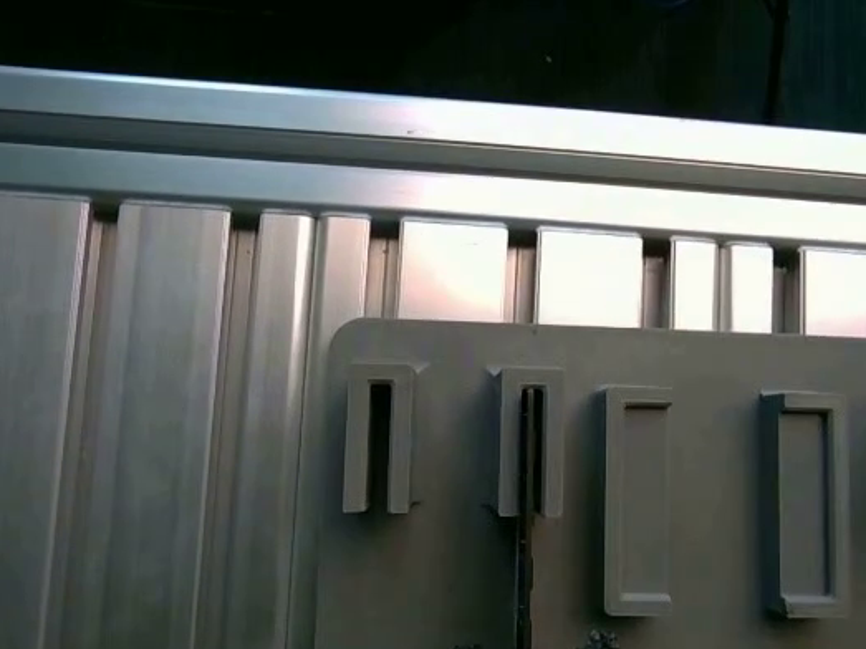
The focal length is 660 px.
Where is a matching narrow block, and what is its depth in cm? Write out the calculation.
Position in the image: (802, 424)
Edges: (804, 393), (804, 616)
Size in pixels = 616 - 393 = 223 px
Actual size: about 5.8 cm
Distance = focal length * actual size / size in pixels = 660 * 5.8 / 223 = 17.2 cm
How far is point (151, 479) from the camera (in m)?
0.175
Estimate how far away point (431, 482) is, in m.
0.176
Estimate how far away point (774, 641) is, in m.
0.179
